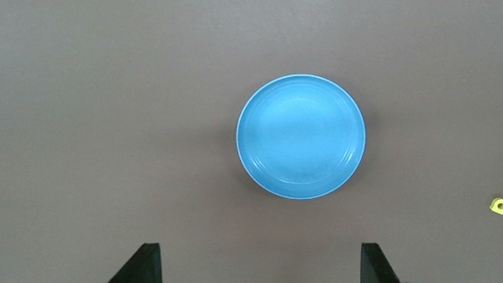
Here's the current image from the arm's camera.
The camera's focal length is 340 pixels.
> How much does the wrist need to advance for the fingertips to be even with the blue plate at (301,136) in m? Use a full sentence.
The approach depth from the fingertips to the blue plate is about 0.374m.
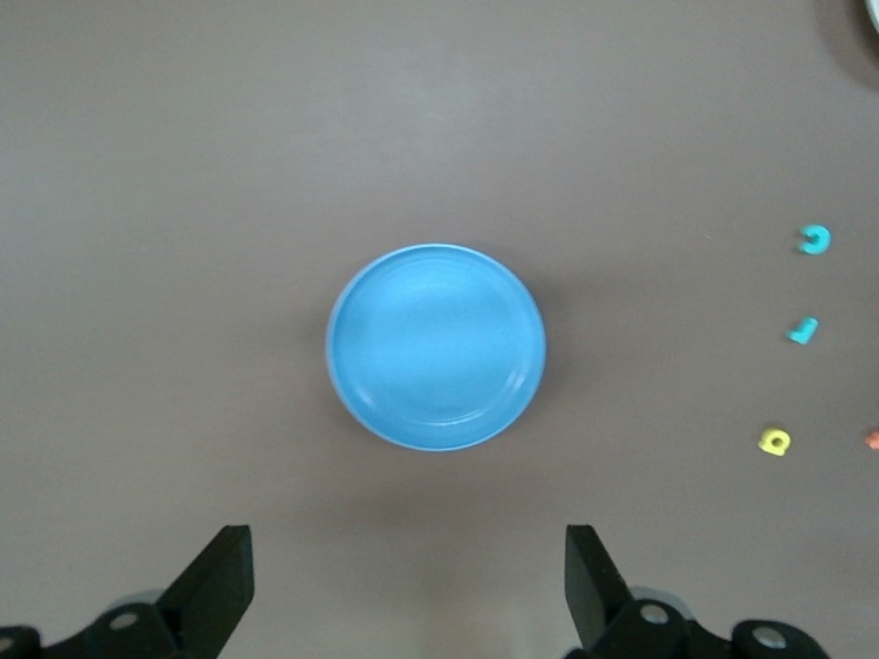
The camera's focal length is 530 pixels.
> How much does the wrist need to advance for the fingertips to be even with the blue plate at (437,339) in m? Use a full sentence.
The approach depth from the fingertips to the blue plate is about 0.340m.
